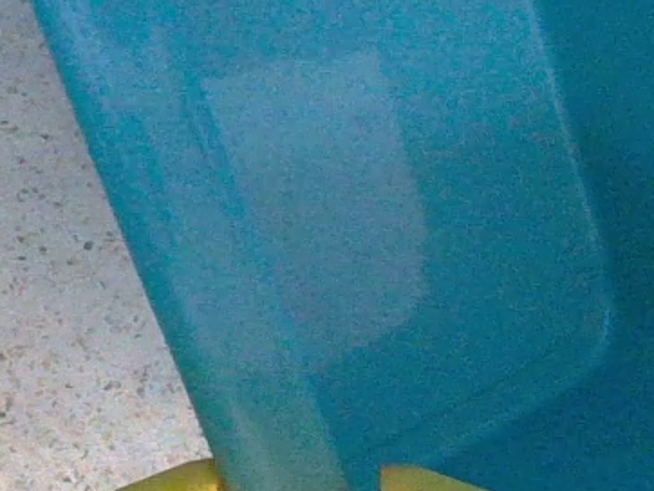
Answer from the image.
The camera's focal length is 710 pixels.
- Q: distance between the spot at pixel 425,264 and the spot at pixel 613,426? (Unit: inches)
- Straight line: 3.7 inches.
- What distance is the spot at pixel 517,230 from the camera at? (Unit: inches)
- Depth: 11.8 inches.
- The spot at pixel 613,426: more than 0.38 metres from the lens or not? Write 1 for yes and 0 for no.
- 0
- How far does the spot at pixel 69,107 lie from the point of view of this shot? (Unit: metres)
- Approximately 0.241 metres.
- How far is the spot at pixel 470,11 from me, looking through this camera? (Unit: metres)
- I'd estimate 0.283 metres.
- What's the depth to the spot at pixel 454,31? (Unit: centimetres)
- Maybe 28.1 centimetres.
